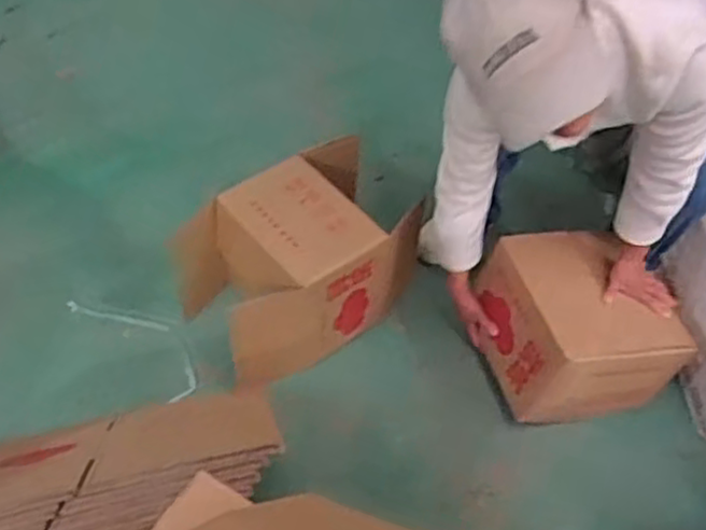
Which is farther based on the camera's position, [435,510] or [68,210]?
[68,210]

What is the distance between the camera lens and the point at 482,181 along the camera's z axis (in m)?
1.44

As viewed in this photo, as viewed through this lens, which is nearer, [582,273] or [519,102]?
[519,102]

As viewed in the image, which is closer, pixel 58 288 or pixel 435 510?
pixel 435 510

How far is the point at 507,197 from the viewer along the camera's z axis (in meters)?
1.91

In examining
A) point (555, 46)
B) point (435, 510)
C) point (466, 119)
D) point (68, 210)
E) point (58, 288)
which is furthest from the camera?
point (68, 210)

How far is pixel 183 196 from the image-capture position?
2385 millimetres

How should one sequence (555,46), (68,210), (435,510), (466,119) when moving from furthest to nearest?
(68,210) > (435,510) > (466,119) > (555,46)

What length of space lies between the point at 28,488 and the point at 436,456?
32.59 inches

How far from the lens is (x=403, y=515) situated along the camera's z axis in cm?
151.7

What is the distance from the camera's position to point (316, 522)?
68.0 centimetres

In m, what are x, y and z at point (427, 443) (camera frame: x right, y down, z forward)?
(0.158, 0.377, 1.622)

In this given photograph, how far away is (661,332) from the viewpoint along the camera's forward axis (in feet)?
4.95

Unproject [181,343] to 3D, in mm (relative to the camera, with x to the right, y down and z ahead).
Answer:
(-404, 184, 1773)

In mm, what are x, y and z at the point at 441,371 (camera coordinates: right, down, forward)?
(198, 238, 1720)

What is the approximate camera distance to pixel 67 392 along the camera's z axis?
67.67 inches

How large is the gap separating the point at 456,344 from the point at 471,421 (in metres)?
0.18

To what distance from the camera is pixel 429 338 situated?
5.746 feet

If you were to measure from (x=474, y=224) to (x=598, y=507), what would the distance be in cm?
62.7

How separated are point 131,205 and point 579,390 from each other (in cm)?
141.5

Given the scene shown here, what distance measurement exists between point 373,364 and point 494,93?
854 millimetres

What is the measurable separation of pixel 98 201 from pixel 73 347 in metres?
0.58

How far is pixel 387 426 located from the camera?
163.5 centimetres
